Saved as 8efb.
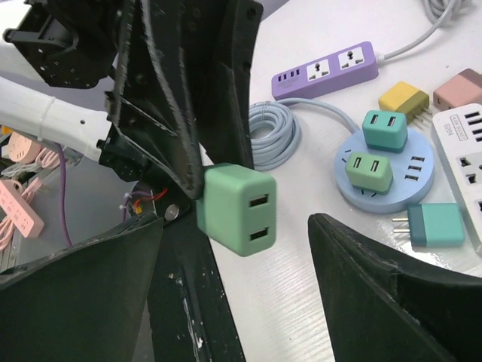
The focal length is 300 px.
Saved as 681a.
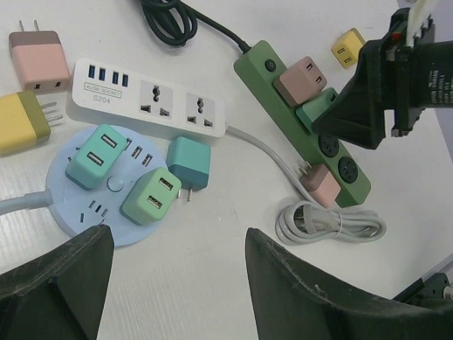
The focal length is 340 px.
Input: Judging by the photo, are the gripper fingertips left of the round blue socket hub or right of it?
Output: right
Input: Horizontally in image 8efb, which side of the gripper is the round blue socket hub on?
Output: right
